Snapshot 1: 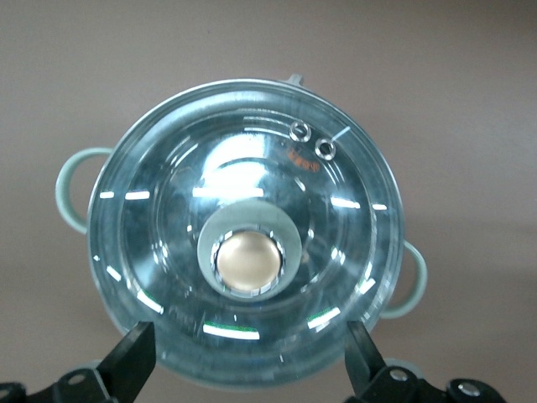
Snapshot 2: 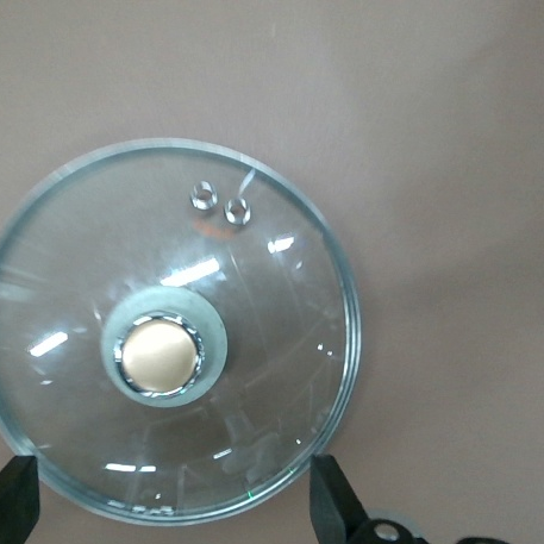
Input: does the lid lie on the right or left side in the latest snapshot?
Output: Left
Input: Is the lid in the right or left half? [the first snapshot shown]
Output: Left
